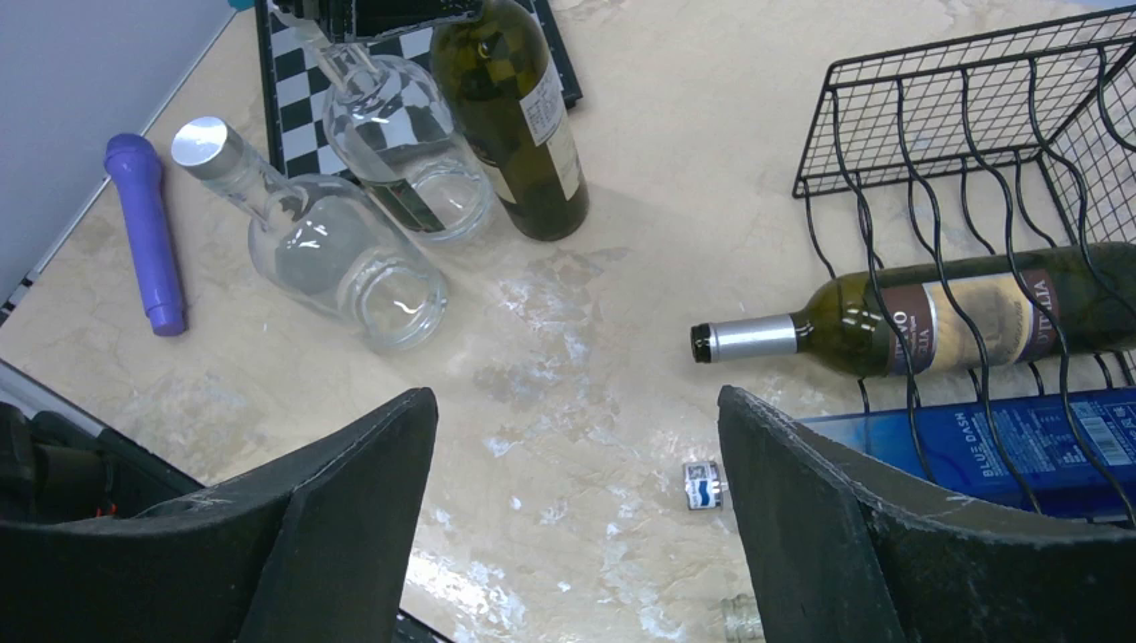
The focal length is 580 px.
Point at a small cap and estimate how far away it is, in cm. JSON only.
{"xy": [703, 484], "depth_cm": 37.0}
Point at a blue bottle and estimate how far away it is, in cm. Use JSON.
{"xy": [1020, 444], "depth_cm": 33.6}
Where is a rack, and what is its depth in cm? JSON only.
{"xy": [965, 121], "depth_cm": 39.5}
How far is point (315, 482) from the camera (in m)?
0.10
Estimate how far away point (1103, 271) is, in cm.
36.0
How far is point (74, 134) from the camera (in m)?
0.64
